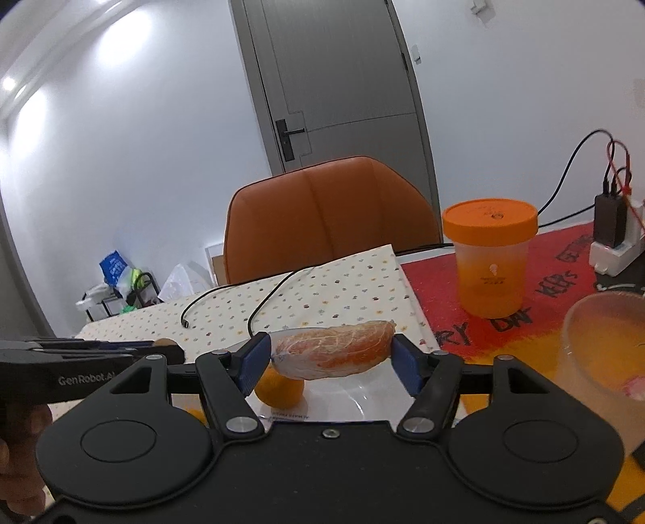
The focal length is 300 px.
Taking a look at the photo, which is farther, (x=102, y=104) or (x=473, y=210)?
(x=102, y=104)

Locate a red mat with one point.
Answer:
(536, 282)

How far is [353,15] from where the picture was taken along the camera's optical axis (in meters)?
1.243

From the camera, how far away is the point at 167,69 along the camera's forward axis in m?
1.305

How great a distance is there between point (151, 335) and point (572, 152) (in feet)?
3.185

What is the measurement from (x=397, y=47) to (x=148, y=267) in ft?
6.758

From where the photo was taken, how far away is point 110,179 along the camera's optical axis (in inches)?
60.24

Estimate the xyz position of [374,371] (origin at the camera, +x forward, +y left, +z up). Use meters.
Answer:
(0.222, -0.033, -0.081)

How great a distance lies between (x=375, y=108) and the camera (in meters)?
1.460

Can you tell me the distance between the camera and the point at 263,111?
145.2 cm

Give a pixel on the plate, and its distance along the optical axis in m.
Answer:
[351, 393], 0.225 m

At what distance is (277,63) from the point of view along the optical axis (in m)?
1.349

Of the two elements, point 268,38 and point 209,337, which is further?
point 268,38

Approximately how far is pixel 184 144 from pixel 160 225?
531 millimetres

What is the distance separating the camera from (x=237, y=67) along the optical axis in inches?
52.96

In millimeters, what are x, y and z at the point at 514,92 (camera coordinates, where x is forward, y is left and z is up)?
(661, -544, 517)

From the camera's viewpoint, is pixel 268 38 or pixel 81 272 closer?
pixel 268 38

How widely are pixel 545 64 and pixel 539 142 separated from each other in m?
0.236

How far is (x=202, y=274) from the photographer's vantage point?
5.773 feet
